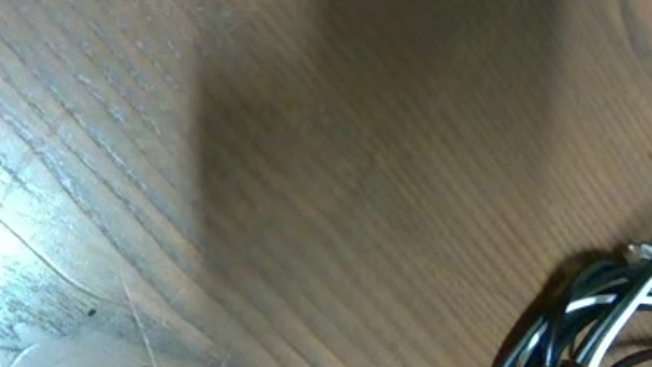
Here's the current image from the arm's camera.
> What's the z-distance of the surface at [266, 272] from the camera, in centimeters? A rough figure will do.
19 centimeters
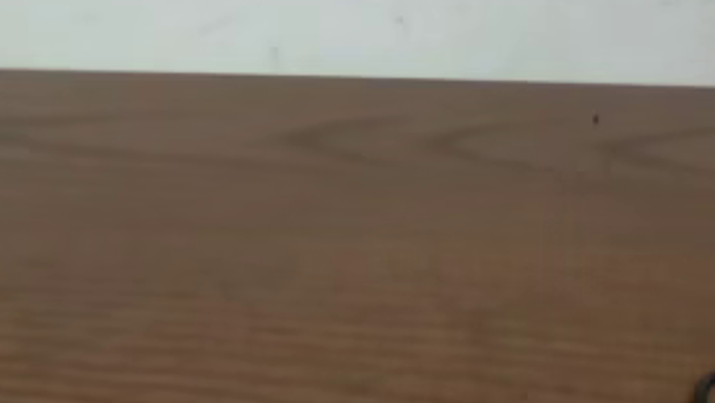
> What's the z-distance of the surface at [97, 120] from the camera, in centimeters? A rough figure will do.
55 centimeters
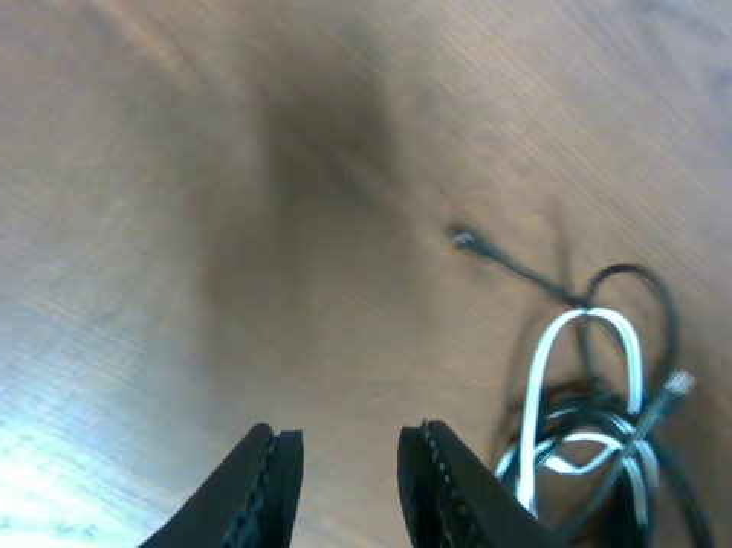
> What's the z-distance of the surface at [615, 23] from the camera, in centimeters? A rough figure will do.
34 centimeters
